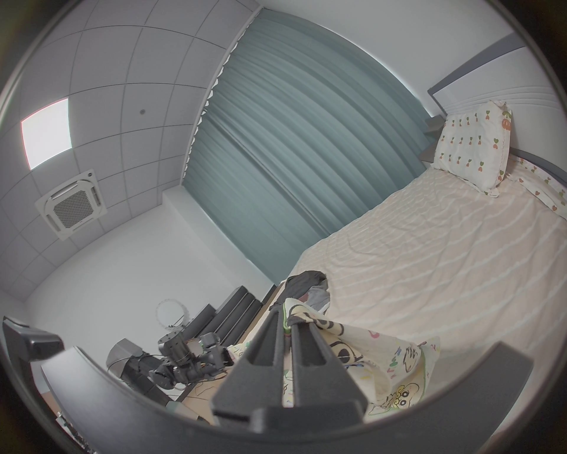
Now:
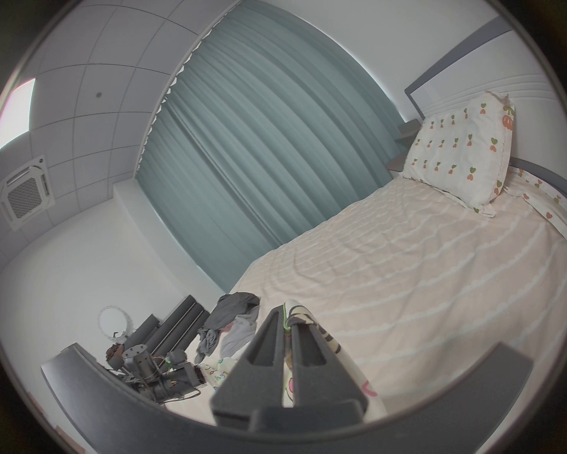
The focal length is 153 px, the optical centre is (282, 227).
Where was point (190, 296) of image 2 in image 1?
[242, 287]
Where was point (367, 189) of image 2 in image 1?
[403, 179]
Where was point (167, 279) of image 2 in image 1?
[219, 273]
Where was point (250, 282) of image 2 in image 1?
[309, 266]
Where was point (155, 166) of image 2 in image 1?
[203, 172]
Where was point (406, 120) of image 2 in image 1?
[431, 115]
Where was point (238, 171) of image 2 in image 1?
[286, 171]
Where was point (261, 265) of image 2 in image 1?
[315, 252]
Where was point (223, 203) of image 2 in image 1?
[273, 200]
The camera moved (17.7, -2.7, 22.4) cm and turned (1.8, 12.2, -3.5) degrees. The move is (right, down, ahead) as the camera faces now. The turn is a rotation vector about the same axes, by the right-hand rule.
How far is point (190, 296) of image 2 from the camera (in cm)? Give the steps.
Same point in image 1: (242, 287)
Lens distortion: too large to triangulate
Estimated depth ≈ 211.7 cm
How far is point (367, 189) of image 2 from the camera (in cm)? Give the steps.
Same point in image 1: (403, 179)
Lens distortion: too large to triangulate
Estimated depth ≈ 126.7 cm
